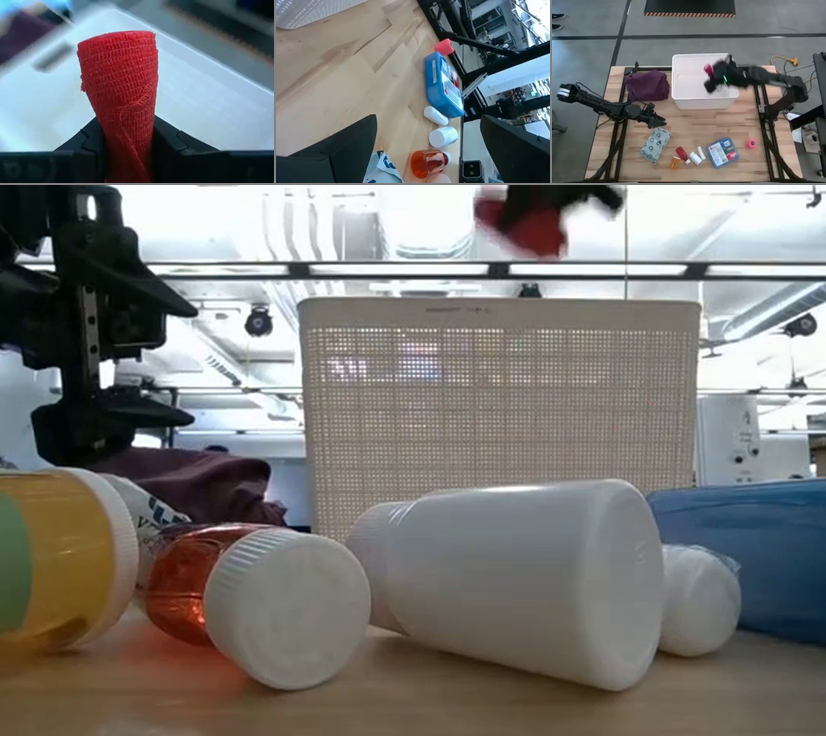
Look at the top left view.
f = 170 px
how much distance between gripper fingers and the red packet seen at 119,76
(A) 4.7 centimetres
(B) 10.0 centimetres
A
